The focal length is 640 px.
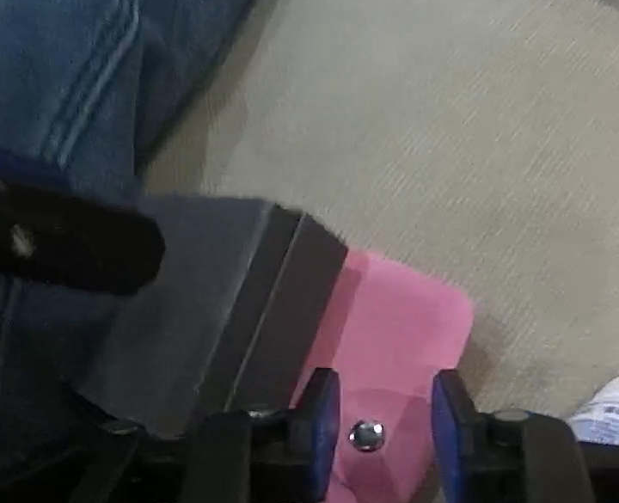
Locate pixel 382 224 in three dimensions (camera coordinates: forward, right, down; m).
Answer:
(0.228, 0.026, -0.010)

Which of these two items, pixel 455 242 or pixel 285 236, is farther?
pixel 455 242

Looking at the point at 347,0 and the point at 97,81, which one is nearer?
the point at 97,81

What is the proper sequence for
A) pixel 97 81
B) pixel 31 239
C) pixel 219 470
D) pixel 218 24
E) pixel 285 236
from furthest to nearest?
pixel 218 24 > pixel 97 81 > pixel 285 236 > pixel 31 239 > pixel 219 470

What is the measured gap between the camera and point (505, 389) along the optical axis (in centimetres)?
19.6

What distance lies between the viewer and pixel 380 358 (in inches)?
6.93

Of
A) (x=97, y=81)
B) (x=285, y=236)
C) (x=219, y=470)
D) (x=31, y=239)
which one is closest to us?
(x=219, y=470)

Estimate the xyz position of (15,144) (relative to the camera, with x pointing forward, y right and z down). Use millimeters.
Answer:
(192, -96, -33)

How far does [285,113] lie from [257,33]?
49mm

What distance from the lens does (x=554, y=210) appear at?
0.219 m

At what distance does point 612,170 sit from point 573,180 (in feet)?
0.054

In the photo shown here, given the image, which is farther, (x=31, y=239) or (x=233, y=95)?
(x=233, y=95)

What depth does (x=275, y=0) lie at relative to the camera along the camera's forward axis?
11.23 inches

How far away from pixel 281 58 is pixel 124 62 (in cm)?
7.8

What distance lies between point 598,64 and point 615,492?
0.209 metres

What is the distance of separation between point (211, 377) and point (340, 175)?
0.108m

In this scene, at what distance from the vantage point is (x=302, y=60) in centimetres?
26.7

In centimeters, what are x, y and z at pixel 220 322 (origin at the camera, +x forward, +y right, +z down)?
(15.9, -2.2, 1.8)

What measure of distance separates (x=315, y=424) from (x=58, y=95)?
15.4cm

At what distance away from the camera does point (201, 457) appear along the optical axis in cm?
8.4

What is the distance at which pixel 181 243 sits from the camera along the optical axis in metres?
0.178

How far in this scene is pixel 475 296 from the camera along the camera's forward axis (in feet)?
0.692

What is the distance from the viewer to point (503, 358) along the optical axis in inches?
7.90
